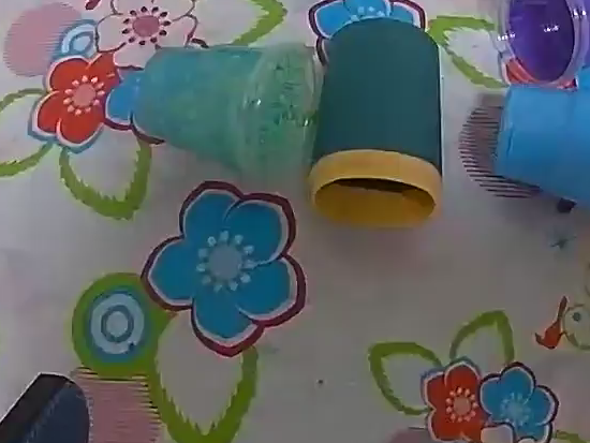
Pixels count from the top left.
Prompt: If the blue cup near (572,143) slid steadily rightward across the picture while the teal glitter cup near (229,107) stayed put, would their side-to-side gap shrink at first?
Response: no

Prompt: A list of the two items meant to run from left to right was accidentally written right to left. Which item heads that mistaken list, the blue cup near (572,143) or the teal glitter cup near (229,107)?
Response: the blue cup

